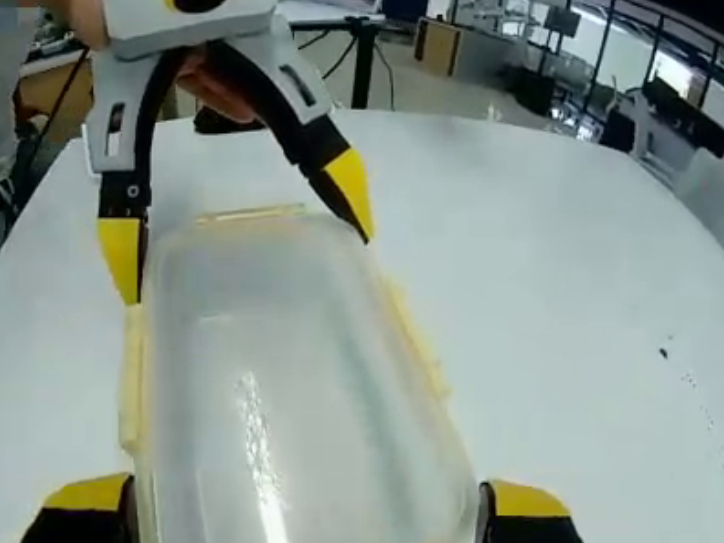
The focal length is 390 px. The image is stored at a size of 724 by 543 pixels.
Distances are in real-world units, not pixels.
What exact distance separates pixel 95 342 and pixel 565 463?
1.018 feet

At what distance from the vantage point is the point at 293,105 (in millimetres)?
181

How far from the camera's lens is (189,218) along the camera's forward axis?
0.308 meters

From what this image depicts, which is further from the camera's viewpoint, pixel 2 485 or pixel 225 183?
pixel 225 183

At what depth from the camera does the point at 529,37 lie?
416.1 cm

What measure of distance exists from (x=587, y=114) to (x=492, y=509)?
17.966 feet

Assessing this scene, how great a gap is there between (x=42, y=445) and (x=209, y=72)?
23.8cm

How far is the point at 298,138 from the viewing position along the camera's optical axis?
0.608 ft

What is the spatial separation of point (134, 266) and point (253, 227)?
0.230 feet

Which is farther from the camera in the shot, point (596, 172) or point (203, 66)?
point (596, 172)

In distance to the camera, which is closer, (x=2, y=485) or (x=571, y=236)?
(x=2, y=485)

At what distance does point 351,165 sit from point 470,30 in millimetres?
4974

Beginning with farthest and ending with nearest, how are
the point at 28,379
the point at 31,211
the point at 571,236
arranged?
the point at 571,236 → the point at 31,211 → the point at 28,379

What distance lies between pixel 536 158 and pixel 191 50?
0.551 m

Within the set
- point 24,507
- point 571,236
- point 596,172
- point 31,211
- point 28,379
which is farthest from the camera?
point 596,172

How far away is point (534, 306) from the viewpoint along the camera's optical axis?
0.974ft

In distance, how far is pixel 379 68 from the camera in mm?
3740

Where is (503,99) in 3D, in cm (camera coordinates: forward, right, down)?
(410.6, 176.6, -205.7)

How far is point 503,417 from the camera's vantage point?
0.216m

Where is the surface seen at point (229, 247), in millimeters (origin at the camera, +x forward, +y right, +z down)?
(201, -72, -13)

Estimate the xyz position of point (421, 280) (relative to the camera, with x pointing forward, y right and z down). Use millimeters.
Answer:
(295, 46, 7)

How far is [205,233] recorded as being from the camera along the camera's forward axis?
0.194m

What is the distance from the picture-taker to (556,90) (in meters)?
4.199
